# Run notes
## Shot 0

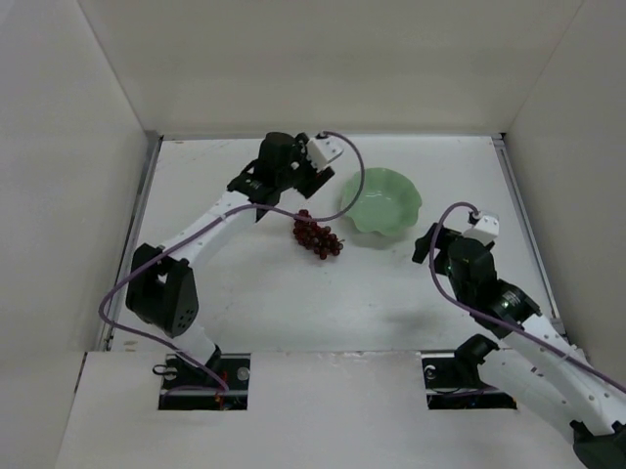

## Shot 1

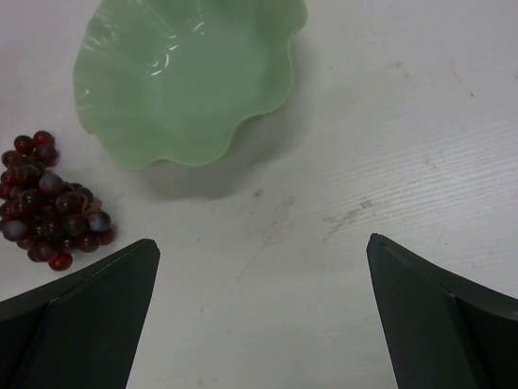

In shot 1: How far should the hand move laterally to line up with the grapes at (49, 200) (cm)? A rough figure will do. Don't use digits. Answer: left by twenty centimetres
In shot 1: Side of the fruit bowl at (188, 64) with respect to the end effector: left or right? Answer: left
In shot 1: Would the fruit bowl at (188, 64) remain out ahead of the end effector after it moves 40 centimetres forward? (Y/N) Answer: N
